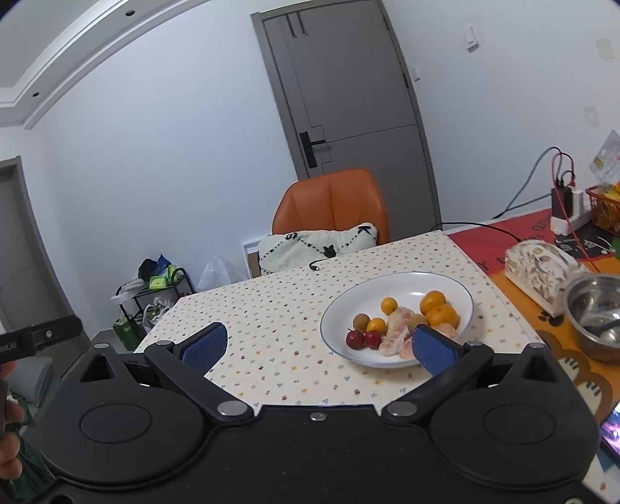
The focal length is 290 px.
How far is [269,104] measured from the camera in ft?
5.36

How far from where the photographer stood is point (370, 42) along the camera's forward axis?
1.47 m

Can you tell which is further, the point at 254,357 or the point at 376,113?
the point at 376,113

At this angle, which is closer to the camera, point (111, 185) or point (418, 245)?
point (418, 245)

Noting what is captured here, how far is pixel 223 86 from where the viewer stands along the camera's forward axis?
157.7 centimetres

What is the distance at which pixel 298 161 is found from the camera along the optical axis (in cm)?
174.8

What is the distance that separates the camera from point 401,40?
4.593 ft

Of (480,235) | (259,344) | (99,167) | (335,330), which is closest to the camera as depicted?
(335,330)

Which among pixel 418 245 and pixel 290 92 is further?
pixel 290 92

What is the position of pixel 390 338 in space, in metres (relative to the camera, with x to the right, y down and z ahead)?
(0.090, 0.102, 0.342)

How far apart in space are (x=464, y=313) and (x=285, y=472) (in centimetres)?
34.0

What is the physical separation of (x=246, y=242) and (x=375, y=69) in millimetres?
1445

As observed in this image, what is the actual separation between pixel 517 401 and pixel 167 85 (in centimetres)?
221.2

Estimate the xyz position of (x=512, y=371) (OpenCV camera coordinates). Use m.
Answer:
(0.054, 0.032, 0.063)

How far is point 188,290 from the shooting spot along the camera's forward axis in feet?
6.60

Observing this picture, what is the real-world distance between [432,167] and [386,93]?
57.2 centimetres

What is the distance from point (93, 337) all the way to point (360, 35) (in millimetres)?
3428

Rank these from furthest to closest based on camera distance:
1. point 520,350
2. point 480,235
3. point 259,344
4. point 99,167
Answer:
point 99,167 → point 480,235 → point 259,344 → point 520,350

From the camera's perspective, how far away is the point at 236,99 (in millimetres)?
1613

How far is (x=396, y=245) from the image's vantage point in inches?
26.02

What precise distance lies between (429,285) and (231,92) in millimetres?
1771

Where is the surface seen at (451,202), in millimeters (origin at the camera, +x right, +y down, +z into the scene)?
(805, -324, 1600)

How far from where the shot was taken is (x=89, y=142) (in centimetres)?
163.7
